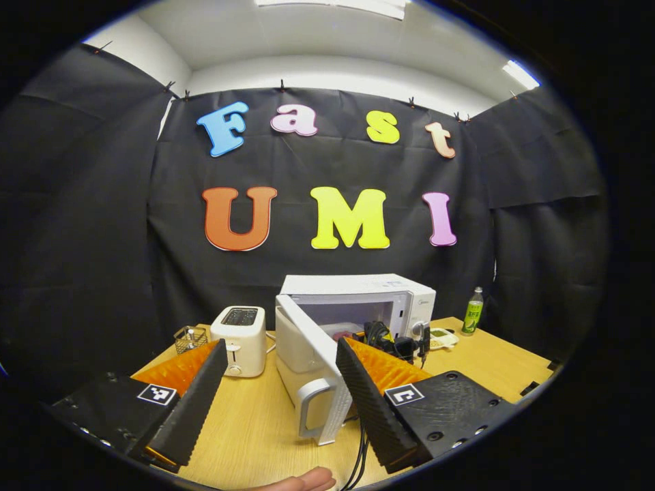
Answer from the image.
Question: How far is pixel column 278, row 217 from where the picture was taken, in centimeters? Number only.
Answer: 84.5

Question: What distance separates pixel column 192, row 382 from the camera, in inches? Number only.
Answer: 2.8

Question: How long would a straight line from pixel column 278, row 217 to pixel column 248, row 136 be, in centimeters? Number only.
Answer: 45.9

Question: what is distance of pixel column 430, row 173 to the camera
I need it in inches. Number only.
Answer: 38.2

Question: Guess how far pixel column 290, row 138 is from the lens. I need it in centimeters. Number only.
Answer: 87.5

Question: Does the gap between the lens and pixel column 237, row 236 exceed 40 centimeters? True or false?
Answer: true

